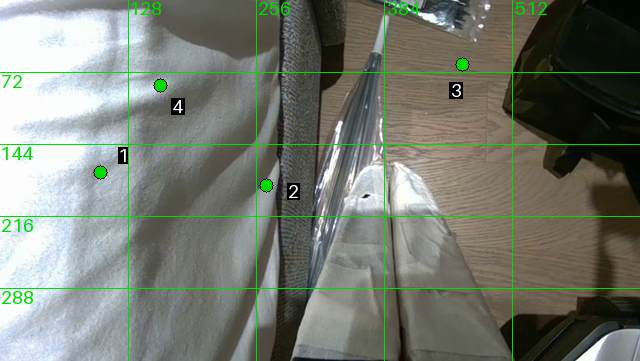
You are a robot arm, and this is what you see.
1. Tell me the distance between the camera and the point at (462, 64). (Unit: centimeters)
roughly 69.9 centimeters
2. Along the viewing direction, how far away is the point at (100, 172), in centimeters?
roughly 14.3 centimeters
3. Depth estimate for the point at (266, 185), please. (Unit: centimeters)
roughly 31.7 centimeters
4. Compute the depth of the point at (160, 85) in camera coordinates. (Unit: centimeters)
roughly 17.0 centimeters
